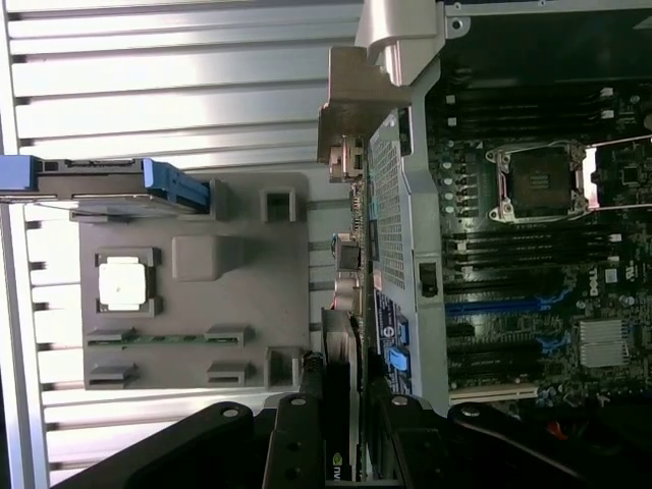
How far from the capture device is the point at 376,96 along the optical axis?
0.12 meters

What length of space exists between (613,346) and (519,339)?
92mm

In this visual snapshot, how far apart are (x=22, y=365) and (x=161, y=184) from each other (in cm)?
29.8

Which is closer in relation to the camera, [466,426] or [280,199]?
[466,426]

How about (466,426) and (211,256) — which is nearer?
(466,426)

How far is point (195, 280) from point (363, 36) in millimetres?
188

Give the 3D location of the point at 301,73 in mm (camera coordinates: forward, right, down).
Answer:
(391, -24, -172)

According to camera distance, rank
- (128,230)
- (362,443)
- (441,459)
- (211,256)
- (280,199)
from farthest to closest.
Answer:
1. (128,230)
2. (280,199)
3. (211,256)
4. (362,443)
5. (441,459)

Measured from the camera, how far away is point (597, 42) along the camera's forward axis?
0.941 ft

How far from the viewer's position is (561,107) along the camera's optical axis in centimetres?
37.8

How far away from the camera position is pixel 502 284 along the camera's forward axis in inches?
15.07

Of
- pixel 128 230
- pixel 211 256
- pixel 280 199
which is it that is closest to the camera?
pixel 211 256

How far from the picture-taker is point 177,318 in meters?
0.39

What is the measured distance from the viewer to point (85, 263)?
0.39 metres

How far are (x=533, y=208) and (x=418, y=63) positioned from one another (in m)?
0.22

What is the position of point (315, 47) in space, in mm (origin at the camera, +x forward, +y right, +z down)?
(390, -10, -197)

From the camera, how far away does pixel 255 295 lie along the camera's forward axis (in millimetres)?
393

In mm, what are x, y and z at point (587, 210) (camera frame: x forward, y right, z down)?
(377, 249, -37)

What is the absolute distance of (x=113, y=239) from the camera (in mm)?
385

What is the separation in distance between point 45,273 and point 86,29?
24.3 cm

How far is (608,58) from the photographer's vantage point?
0.33 m

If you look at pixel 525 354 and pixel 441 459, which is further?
pixel 525 354

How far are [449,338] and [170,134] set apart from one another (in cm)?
33.6
